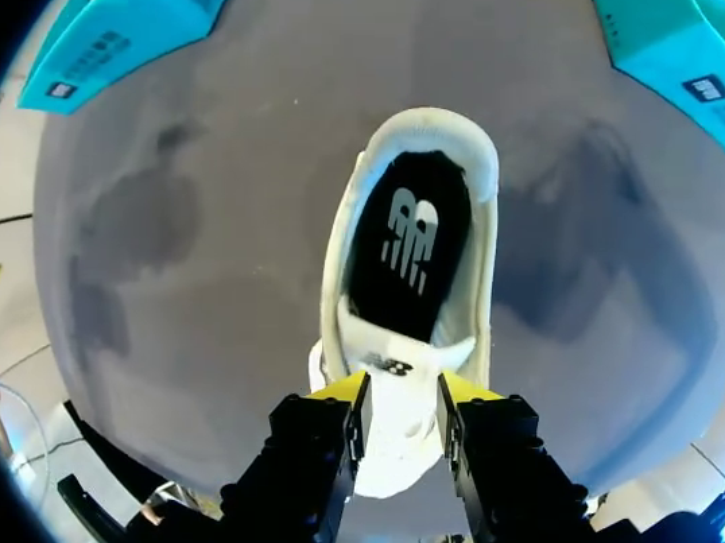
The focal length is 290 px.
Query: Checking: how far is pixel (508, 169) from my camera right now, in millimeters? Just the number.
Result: 183
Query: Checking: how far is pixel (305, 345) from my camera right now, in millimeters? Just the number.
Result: 227
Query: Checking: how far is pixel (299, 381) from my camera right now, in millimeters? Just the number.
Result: 236
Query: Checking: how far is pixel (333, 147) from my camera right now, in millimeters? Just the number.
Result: 194
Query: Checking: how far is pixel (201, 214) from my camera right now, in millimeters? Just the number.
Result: 215
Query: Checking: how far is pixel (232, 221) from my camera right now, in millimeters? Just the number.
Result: 213
